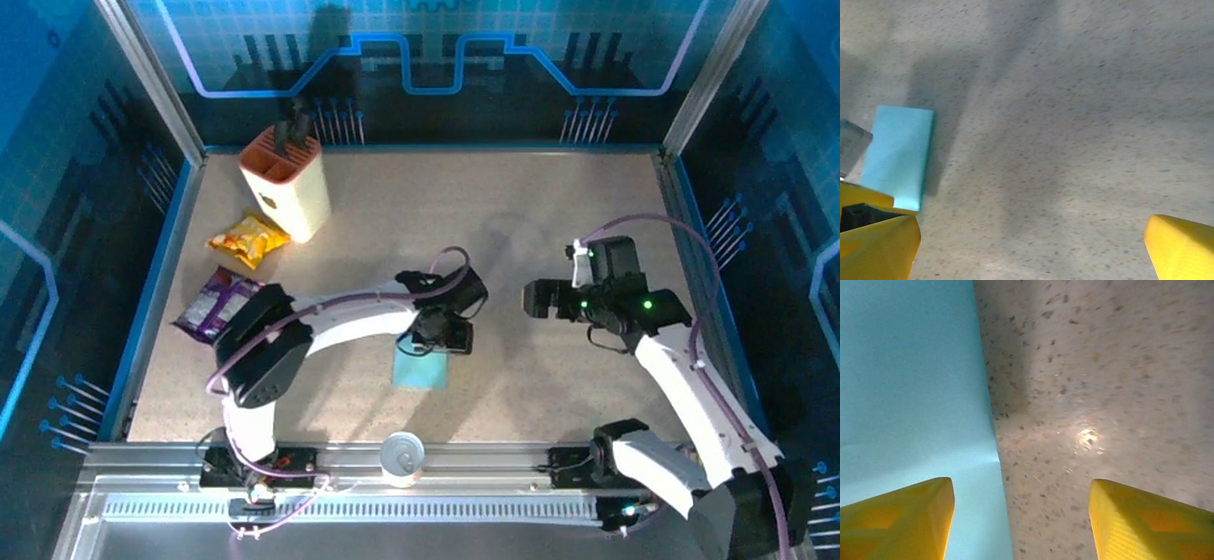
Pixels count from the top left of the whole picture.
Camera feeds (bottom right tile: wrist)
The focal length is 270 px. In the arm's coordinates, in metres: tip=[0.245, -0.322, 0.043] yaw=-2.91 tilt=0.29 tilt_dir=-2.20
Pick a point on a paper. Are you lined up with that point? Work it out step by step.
Paper: at (887, 355)
Going straight down, the gripper lands at: (1005, 448)
Error right in the picture ~ -0.046 m
Error up in the picture ~ 0.046 m
Picture right, in the arm's axes = (cos(yaw), sin(yaw)) = (cos(-2.91), sin(-2.91)) = (-0.973, -0.230)
Picture up, in the arm's axes = (-sin(yaw), cos(yaw)) = (0.230, -0.973)
Move = error right * picture right + error up * picture up = -0.046 * (-0.973, -0.230) + 0.046 * (0.230, -0.973) = (0.055, -0.034) m
Target = tip + move = (0.245, -0.322) + (0.055, -0.034) = (0.300, -0.356) m
Length of the move = sqrt(0.055**2 + (-0.034)**2) = 0.065 m
Lined up (within 0.02 m)? 0.065 >= 0.02, so no
